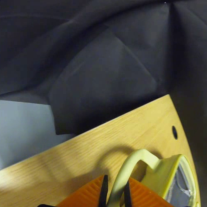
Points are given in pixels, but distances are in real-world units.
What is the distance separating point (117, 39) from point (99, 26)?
12.2cm

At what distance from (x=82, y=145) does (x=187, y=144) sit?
58.4cm

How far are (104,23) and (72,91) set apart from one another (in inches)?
17.15

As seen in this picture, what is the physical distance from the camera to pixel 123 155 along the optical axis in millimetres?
200

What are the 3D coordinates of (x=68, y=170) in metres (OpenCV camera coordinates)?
(-0.043, 0.086, 0.129)

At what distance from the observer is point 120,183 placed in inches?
4.12

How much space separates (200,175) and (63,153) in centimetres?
75.1

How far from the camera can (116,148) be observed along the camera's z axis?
0.646ft

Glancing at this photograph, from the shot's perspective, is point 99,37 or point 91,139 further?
point 99,37

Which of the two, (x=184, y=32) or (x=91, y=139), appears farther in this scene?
(x=184, y=32)

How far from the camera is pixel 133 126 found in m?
0.26

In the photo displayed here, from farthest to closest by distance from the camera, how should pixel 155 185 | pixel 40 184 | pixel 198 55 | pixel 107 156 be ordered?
pixel 198 55 > pixel 107 156 > pixel 155 185 > pixel 40 184

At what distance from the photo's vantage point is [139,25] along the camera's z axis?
51.0 centimetres

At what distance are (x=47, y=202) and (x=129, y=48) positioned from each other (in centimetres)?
67.8

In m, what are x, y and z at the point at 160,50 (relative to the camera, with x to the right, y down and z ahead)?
(0.242, -0.282, 0.506)

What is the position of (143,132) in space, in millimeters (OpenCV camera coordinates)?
(89, 72, 276)

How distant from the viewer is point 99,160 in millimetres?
165

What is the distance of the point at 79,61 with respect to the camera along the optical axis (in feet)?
2.15

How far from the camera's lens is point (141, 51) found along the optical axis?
1.843 ft

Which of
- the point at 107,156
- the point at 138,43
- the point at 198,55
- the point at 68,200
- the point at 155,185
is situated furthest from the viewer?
the point at 138,43

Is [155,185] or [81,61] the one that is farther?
[81,61]

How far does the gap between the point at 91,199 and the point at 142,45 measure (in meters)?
0.65

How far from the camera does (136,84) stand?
632mm
